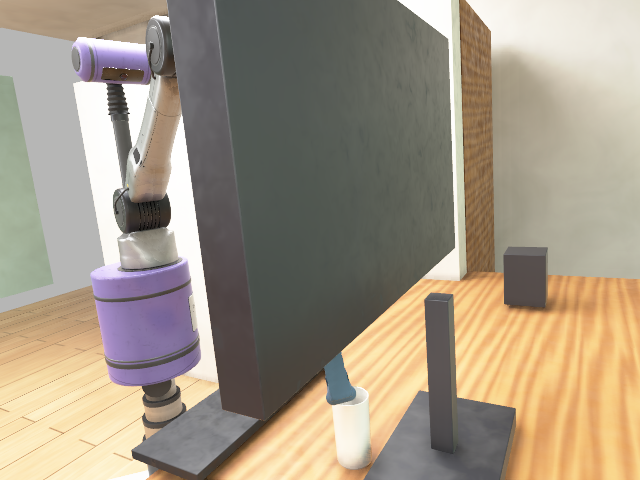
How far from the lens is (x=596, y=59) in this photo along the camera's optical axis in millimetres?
2403

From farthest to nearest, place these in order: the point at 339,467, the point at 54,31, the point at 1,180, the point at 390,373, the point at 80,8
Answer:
1. the point at 1,180
2. the point at 54,31
3. the point at 80,8
4. the point at 390,373
5. the point at 339,467

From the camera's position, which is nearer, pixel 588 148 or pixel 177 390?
pixel 177 390

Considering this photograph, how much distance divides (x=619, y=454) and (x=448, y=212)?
0.60 m

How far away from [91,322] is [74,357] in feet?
2.81

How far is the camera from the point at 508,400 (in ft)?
3.27

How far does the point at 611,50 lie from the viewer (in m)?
2.36

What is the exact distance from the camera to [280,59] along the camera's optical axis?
1.581 ft

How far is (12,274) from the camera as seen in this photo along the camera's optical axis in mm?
5530

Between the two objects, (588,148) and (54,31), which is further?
(54,31)

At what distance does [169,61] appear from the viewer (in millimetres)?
941

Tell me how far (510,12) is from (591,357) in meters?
2.17

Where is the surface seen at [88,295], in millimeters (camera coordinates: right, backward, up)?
(-2699, -5202, -647)

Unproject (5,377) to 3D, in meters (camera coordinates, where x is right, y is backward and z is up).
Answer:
(-2.228, -3.162, -0.974)

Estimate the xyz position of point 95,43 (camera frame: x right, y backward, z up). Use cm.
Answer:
(-69.2, -137.6, 60.6)

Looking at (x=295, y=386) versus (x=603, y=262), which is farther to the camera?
(x=603, y=262)

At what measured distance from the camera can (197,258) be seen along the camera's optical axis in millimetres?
2675

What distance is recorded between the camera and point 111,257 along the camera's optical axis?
3.08 metres

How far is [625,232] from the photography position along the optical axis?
249.2cm

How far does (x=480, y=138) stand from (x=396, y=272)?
172.7cm

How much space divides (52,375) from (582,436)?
3338 mm

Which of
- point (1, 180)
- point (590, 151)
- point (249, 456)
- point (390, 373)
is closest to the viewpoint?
point (249, 456)

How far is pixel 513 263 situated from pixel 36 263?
6074 millimetres
